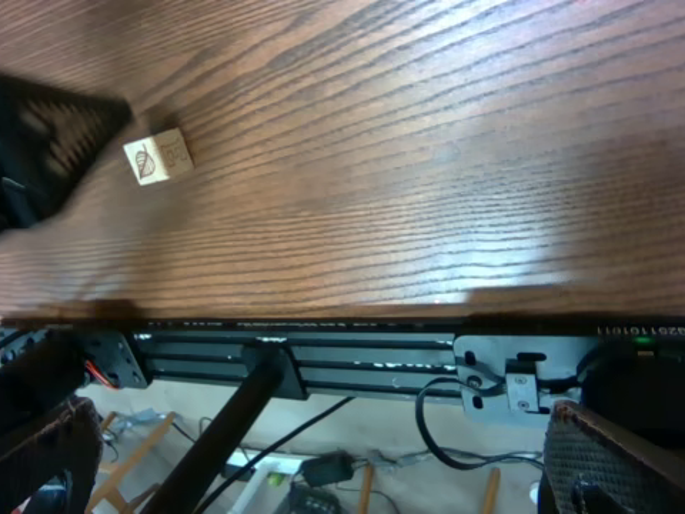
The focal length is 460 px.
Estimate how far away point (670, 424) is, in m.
0.159
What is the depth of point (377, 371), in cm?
33.8
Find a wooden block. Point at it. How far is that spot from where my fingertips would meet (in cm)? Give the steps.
Where the fingertips would meet: pixel (318, 425), depth ≈ 9.5 cm
Wooden block: pixel (157, 154), depth ≈ 31.9 cm
Ahead = object depth - fingertip depth = 31.9 - 9.5 = 22.4 cm
Right of the fingertips ≈ -11.2 cm
Down from the fingertips ≈ -10.4 cm
Distance = √(ahead² + right² + down²) = √(22.4² + (-11.2)² + (-10.4)²) = 27.1 cm
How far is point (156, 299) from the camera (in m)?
0.435
